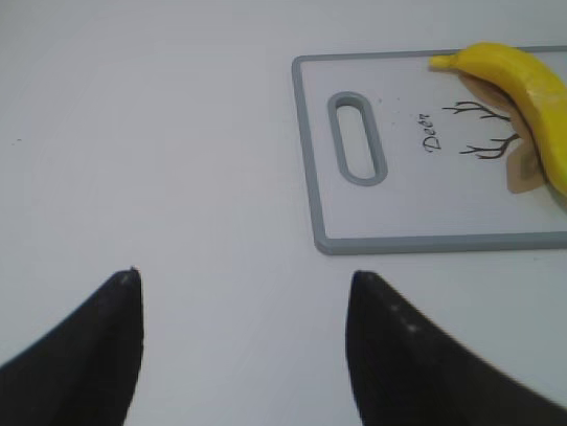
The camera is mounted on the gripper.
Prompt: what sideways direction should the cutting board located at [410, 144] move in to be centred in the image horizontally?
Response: Left

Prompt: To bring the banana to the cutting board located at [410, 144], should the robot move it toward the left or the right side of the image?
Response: Left

